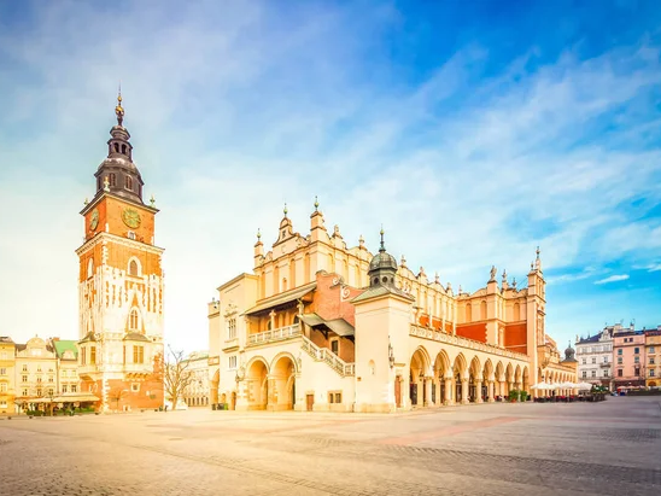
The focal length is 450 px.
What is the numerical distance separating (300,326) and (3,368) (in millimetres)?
69051

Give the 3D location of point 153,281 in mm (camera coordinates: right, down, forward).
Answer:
(-23771, 4585, 60210)

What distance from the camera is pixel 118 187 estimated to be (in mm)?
59421

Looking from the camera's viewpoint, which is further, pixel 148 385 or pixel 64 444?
pixel 148 385

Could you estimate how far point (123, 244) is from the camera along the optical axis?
57.3m

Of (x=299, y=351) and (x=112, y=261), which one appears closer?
(x=299, y=351)

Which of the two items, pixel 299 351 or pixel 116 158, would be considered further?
pixel 116 158

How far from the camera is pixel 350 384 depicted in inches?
1257

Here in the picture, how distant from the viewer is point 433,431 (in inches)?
678

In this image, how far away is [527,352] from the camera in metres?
59.7

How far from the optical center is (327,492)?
25.8 ft

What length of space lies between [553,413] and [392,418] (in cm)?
949

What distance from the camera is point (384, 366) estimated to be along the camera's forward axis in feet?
99.3

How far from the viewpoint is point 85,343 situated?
53.9m

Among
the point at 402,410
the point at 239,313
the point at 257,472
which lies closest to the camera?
the point at 257,472

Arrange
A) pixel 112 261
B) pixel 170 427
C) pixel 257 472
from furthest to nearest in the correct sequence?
pixel 112 261
pixel 170 427
pixel 257 472

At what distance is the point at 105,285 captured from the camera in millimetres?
54482

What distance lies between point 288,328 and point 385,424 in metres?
18.1

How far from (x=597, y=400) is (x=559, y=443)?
133 ft

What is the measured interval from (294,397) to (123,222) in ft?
115

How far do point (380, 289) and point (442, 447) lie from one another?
63.2 feet

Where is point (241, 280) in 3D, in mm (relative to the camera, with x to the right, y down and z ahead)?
(-9329, 3458, 47180)

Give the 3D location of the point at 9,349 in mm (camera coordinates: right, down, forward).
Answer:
(-56350, 17814, 78190)
